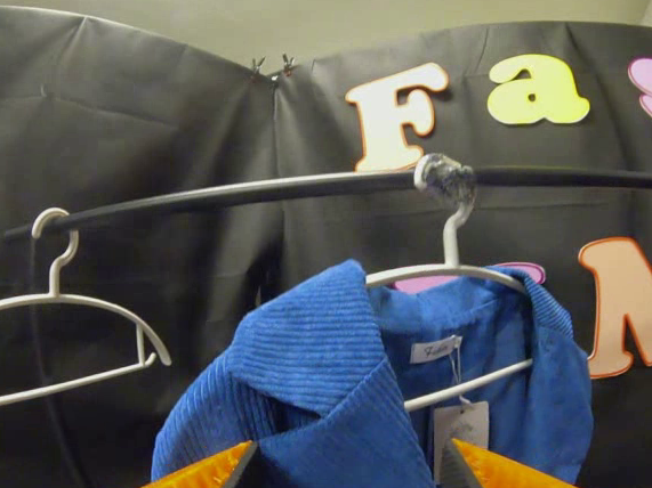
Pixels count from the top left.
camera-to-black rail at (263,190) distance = 24 cm
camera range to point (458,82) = 74 cm
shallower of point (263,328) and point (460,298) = point (263,328)
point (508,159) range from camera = 64 cm
